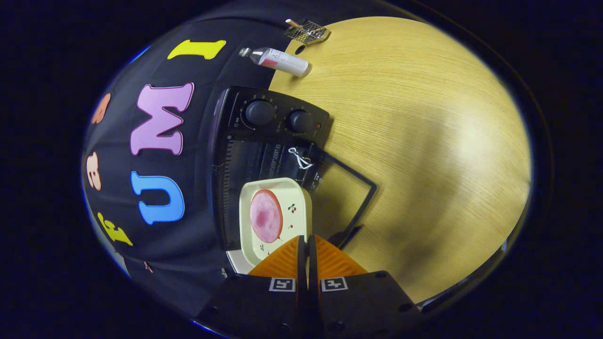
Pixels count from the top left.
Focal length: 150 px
Checking: how far is the bottle at pixel 280,61 from my camera right now? Tell me briefly.
=> Looks like 25.7 centimeters.
Guess how far the wooden table at pixel 424,141 is from the lens. Tell me briefly.
=> The depth is 15.2 centimeters.
closest to cam between the toaster oven at pixel 278,136 and point 194,90? Tell me briefly.
=> The nearer one is the toaster oven at pixel 278,136.
Compute the depth of point 304,138 in camera coordinates. Tell me briefly.
=> Estimated at 23.5 centimeters.
